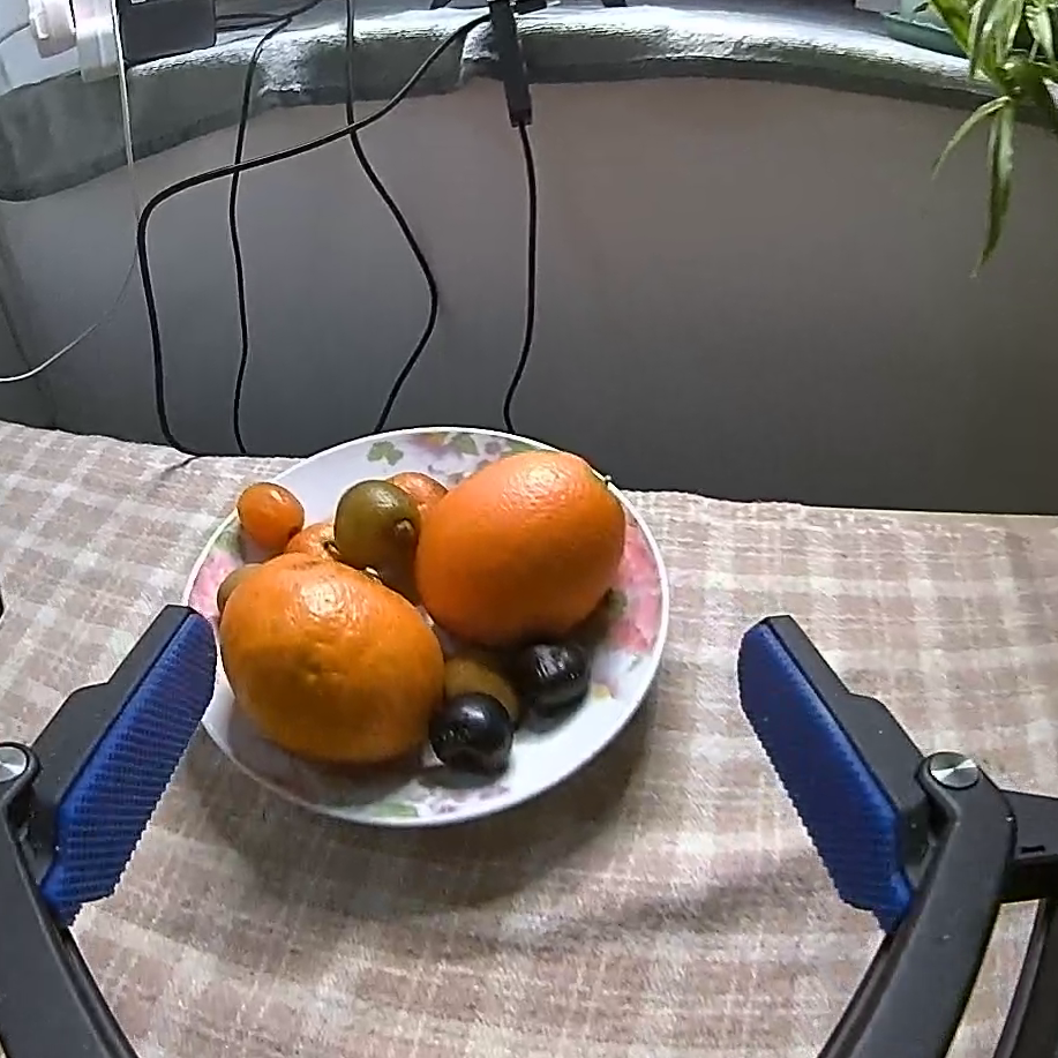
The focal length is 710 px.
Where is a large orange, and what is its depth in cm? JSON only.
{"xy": [520, 553], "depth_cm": 21.8}
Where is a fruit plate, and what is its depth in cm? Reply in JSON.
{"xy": [418, 793], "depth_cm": 19.2}
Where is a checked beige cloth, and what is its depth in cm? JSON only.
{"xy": [578, 990], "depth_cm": 15.7}
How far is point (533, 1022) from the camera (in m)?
0.150
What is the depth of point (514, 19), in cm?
31.5
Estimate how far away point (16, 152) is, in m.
0.439
